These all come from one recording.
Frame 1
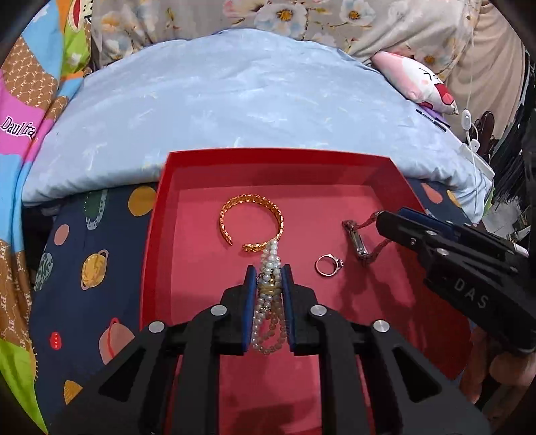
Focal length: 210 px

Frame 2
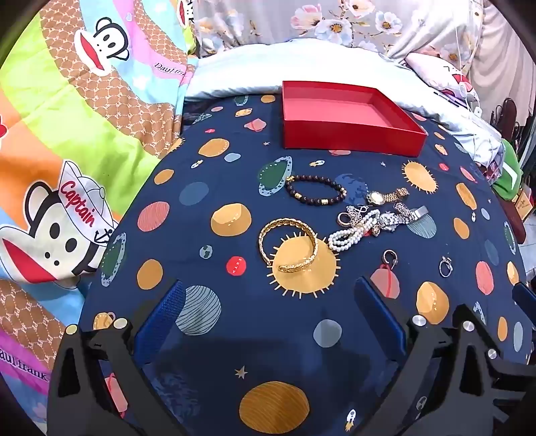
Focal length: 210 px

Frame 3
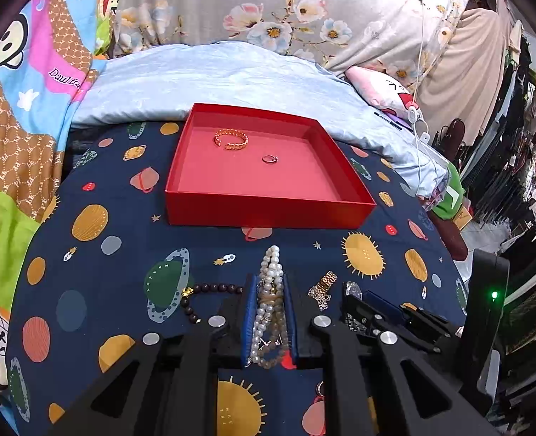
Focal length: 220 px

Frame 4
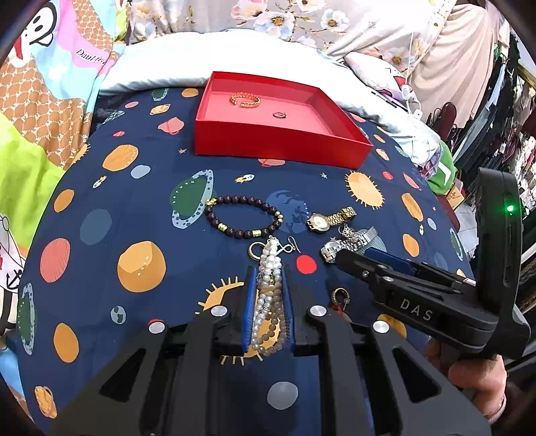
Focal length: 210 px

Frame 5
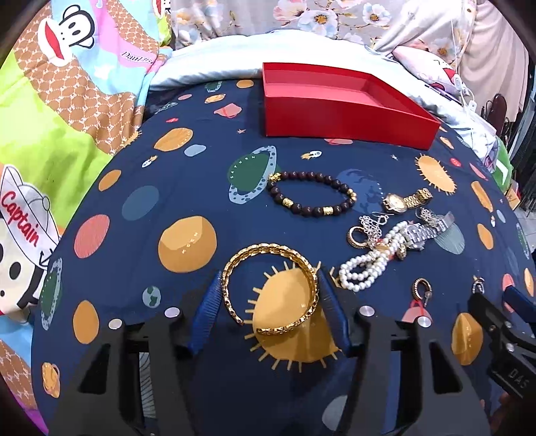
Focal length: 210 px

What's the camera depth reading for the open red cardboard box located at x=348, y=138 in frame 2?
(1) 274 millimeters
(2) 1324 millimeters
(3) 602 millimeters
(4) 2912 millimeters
1

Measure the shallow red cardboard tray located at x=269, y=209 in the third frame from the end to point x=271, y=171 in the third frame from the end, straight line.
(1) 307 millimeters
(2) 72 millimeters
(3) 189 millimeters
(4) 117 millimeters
4

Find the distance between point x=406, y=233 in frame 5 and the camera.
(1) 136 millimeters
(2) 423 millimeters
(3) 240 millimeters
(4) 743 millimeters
1

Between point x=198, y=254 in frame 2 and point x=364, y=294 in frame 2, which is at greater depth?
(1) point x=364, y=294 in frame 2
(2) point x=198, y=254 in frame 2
2

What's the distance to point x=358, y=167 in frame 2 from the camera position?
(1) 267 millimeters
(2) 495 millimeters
1

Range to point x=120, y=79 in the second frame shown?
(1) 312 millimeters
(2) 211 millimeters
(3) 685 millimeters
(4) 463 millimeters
1

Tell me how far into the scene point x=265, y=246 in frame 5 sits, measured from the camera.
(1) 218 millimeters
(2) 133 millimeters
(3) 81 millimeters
2

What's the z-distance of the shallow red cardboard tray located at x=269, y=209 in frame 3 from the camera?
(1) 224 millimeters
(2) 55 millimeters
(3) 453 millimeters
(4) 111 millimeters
1

